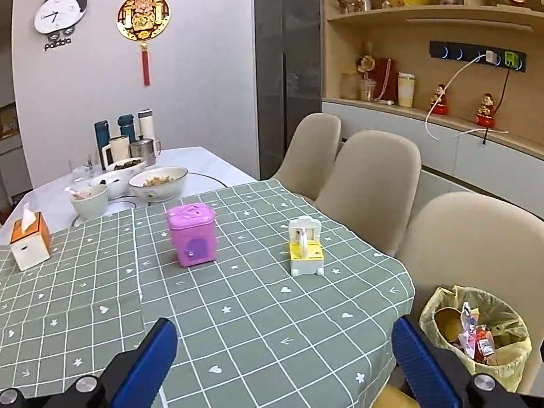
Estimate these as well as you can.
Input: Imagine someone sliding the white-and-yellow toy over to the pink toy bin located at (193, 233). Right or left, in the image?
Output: Left.
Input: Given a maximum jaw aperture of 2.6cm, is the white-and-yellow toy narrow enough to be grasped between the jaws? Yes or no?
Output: No.
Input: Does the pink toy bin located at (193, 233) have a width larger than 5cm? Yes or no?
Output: Yes.
